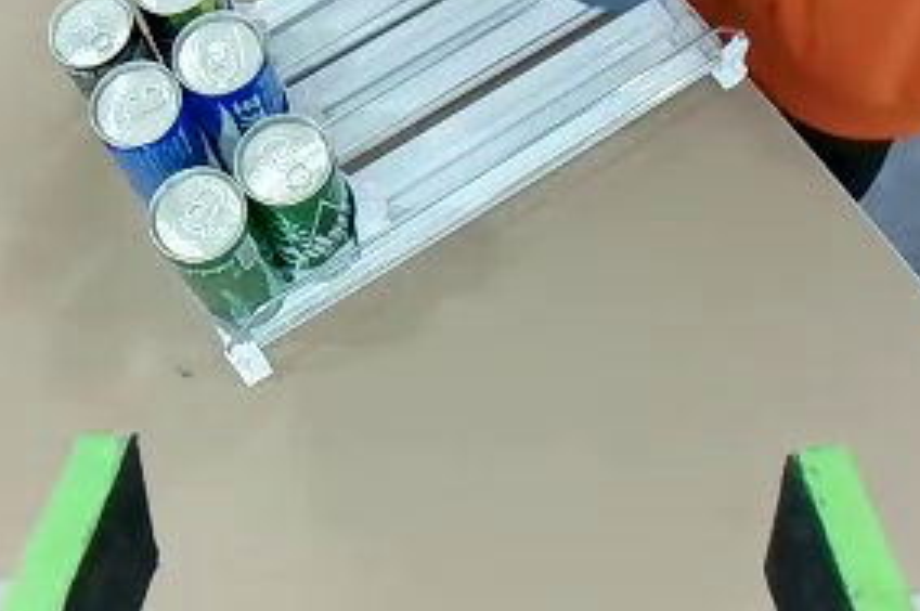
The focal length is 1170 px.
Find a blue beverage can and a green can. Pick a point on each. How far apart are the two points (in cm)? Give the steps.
Blue beverage can: at (222, 50), depth ≈ 62.5 cm
Green can: at (287, 167), depth ≈ 59.6 cm
Difference in the image plane ≈ 7.4 cm
Depth difference = 62.5 − 59.6 = 2.9 cm
Straight-line distance = √(difference in the image plane² + depth difference²) = √(7.4² + 2.9²) = 7.9 cm
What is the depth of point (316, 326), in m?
0.71
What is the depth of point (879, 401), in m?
0.67
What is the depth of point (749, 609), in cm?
62.5
